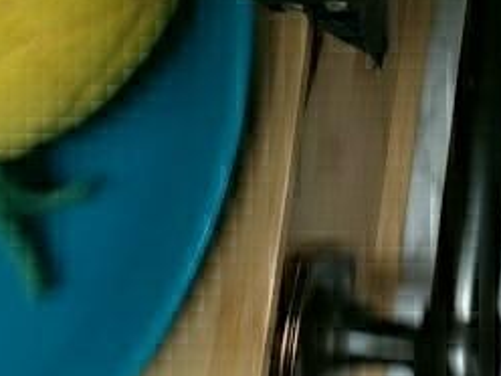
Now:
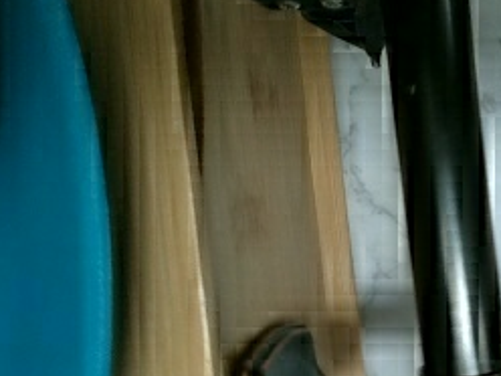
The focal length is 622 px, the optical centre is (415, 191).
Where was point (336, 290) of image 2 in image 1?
[385, 241]
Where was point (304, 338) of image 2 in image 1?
[349, 263]
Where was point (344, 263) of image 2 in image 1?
[396, 222]
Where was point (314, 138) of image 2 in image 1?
[395, 114]
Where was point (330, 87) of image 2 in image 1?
[419, 76]
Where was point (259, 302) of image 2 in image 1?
[320, 222]
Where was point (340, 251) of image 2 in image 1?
[395, 211]
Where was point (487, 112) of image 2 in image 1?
out of view
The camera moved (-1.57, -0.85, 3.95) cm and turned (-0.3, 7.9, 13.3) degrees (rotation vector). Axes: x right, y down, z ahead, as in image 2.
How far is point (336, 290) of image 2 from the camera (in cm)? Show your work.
In image 1: (385, 241)
Lens distortion: small
Without the rotation = (385, 241) rotated by (0.3, -7.9, -13.3) degrees = (311, 254)
Disparity in y = 254 - 290 = -36 px
Pixels from centre = 254 - 191 = 63 px
Depth = (focal length * move down - pixels from centre * move ahead) / disparity = (622 * (-0.85) - 63 * 3.95) / (-36) = (-528.7 - 248.85) / (-36) = -777.55 / (-36) = 21.6 cm
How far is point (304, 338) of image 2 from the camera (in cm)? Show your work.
In image 1: (349, 263)
Lens distortion: small
Without the rotation = (349, 263) rotated by (0.3, -7.9, -13.3) degrees = (280, 285)
Disparity in y = 285 - 338 = -53 px
Pixels from centre = 285 - 191 = 94 px
Depth = (focal length * move down - pixels from centre * move ahead) / disparity = (622 * (-0.85) - 94 * 3.95) / (-53) = (-528.7 - 371.3) / (-53) = -900 / (-53) = 17.0 cm
